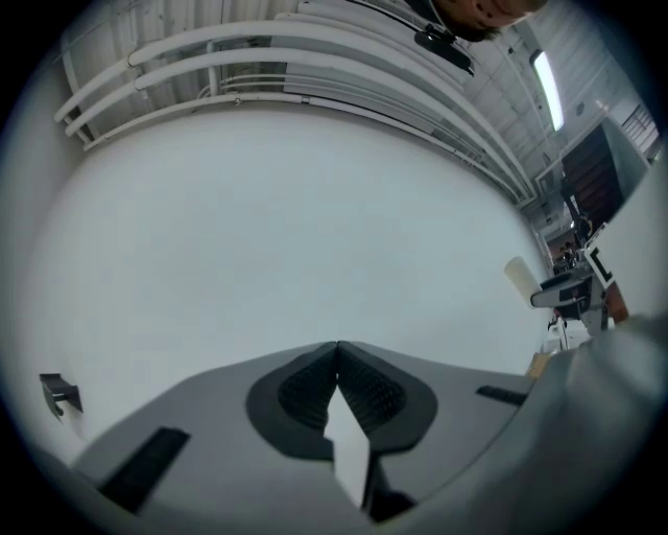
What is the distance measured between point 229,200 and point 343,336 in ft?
1.559

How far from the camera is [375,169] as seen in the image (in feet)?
2.014

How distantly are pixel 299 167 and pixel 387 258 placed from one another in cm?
43.1

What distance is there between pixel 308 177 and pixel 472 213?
1009 millimetres

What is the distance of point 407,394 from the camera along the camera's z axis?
0.162ft

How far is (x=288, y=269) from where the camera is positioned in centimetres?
35.9

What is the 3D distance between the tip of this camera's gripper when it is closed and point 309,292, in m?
0.252

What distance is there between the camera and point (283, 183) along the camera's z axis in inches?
17.65

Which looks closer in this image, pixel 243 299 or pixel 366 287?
pixel 243 299

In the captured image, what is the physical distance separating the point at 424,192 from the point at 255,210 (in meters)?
0.738

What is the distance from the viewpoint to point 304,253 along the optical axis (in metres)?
0.384

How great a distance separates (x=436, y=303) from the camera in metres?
0.441

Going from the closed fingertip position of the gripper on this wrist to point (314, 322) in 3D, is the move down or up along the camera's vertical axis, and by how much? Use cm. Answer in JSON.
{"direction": "down", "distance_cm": 7.2}

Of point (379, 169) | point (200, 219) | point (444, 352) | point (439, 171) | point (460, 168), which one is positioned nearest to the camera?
point (200, 219)

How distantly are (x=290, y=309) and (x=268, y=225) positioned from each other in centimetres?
22.3

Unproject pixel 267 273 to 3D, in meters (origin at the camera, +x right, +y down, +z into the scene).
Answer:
(-0.152, 0.018, 0.341)

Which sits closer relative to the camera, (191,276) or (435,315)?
(191,276)

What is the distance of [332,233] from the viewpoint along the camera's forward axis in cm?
42.7

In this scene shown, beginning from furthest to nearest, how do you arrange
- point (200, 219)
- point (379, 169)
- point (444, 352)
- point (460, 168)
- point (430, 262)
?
point (460, 168)
point (379, 169)
point (430, 262)
point (444, 352)
point (200, 219)

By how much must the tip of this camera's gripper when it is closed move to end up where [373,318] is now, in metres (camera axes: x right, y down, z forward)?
(0.088, 0.078, 0.261)

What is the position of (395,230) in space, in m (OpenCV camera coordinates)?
(0.203, -0.117, 0.500)

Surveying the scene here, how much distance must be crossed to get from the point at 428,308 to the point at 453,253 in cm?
30.7

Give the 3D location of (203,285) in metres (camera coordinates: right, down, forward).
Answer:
(-0.292, 0.046, 0.288)

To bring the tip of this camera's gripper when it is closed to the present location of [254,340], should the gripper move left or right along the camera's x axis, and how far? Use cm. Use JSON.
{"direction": "left", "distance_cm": 17.3}

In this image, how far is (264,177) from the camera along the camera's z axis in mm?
439

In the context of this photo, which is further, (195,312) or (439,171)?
(439,171)

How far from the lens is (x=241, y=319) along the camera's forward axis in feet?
0.955
